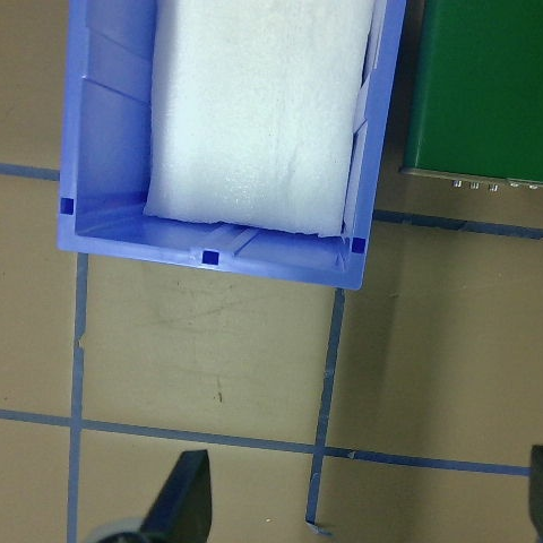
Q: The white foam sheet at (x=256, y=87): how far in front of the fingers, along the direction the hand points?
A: Approx. 28.2 centimeters
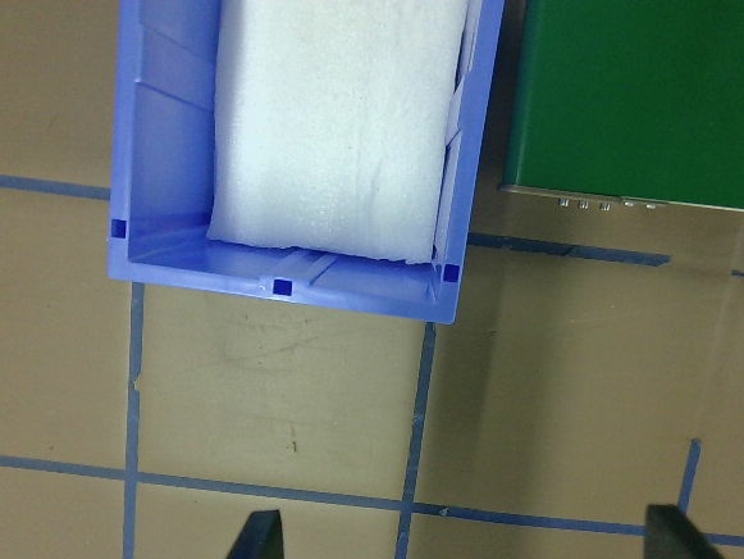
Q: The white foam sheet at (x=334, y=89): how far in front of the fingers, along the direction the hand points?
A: Approx. 27.8 centimeters
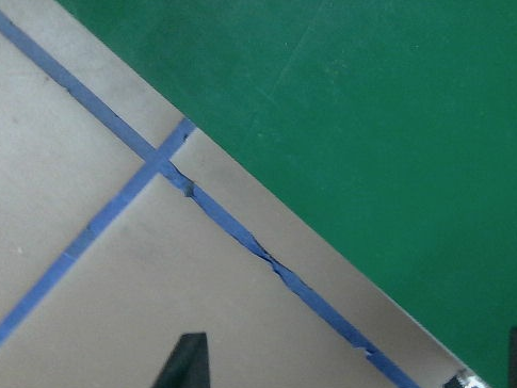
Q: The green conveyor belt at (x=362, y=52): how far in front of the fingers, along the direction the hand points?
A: Approx. 7.5 centimeters
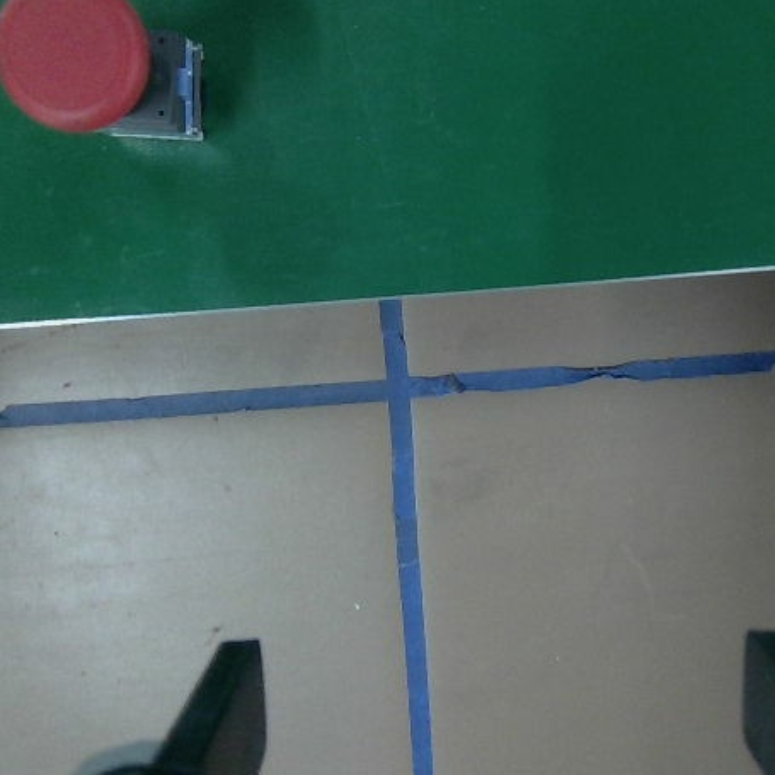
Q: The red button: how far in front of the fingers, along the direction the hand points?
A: Approx. 5.5 centimeters
